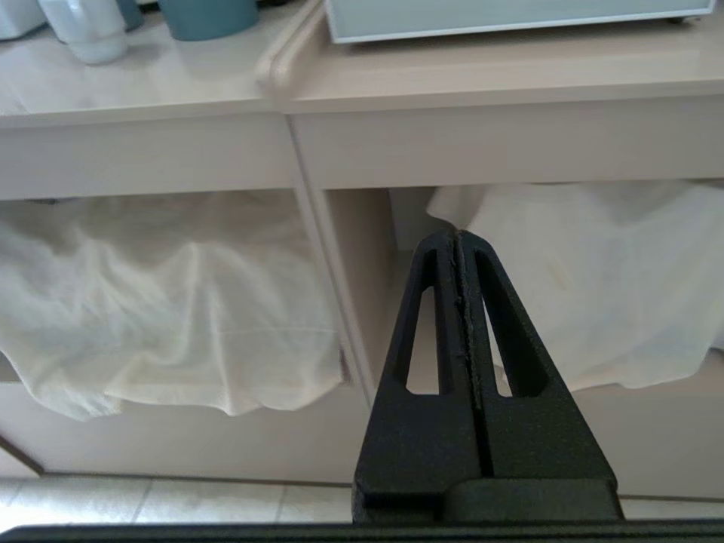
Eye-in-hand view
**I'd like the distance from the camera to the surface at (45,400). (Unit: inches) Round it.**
About 37 inches.

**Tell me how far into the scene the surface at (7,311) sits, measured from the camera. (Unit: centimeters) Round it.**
Somewhere near 93 centimeters.

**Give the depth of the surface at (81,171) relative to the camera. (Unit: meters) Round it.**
Depth: 0.57 meters.

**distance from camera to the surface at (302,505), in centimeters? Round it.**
I'd say 105 centimeters.

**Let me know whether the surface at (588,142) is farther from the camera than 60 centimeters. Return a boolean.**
false

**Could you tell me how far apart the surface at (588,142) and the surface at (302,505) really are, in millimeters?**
I'd say 929 millimeters.

